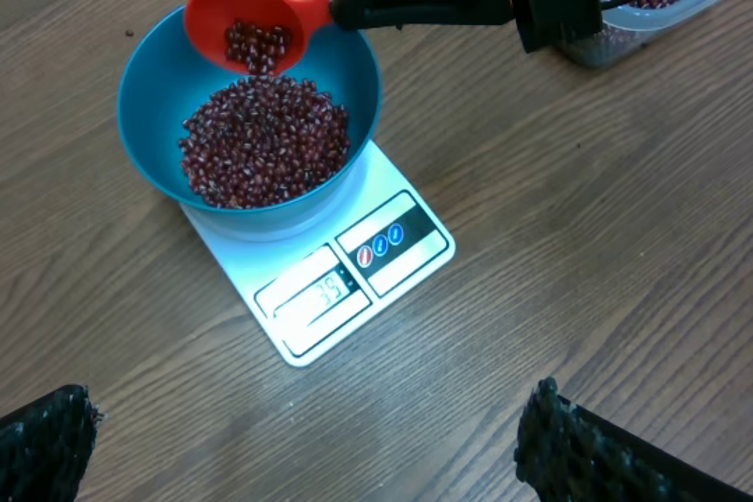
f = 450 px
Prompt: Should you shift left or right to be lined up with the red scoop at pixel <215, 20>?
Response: Left, judging by the image.

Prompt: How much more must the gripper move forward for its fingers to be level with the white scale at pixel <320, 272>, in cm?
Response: Around 22.0 centimeters forward.

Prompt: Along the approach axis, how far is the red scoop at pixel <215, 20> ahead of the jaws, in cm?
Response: 20.9 centimeters from the fingertips.

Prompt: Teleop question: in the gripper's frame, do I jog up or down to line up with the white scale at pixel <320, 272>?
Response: It's down in the gripper's frame.

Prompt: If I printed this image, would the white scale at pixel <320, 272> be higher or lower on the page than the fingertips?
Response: The white scale at pixel <320, 272> is higher in the image.

